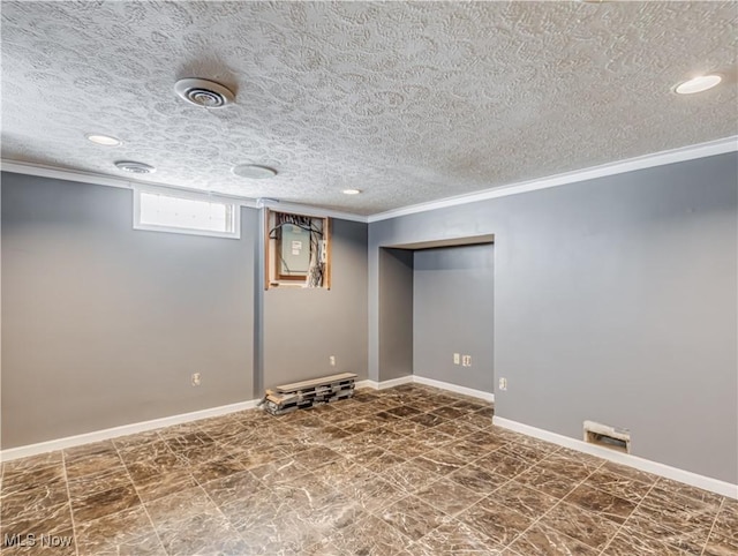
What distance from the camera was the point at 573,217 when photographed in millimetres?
3379

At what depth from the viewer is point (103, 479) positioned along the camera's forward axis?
9.07 feet

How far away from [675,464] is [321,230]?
13.9ft

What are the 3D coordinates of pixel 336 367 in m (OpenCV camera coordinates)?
(-0.45, 1.22, 5.09)

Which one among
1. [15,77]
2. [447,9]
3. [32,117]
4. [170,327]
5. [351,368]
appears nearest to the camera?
[447,9]

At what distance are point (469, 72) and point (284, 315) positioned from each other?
11.6 ft

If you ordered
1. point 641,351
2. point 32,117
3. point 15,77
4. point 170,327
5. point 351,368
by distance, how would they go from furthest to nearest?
point 351,368 > point 170,327 > point 641,351 > point 32,117 > point 15,77

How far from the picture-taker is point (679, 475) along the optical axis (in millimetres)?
2742

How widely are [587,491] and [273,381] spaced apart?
130 inches

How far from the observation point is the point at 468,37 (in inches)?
59.7

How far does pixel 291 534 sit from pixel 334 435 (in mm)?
1451

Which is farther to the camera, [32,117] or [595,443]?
[595,443]

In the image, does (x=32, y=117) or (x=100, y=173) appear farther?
(x=100, y=173)

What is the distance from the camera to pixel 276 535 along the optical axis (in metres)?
2.15

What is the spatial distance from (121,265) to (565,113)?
393cm

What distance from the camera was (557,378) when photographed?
3.44 metres

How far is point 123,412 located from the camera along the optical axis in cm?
359

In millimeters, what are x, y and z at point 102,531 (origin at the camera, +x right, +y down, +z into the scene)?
(-1567, 1486, 2184)

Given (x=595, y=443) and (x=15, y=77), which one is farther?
(x=595, y=443)

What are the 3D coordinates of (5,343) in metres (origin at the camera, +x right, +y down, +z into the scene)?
(-3.00, 0.54, 3.07)

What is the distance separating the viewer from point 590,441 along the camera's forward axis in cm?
322

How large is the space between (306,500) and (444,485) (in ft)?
3.24

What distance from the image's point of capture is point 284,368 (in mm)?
4605
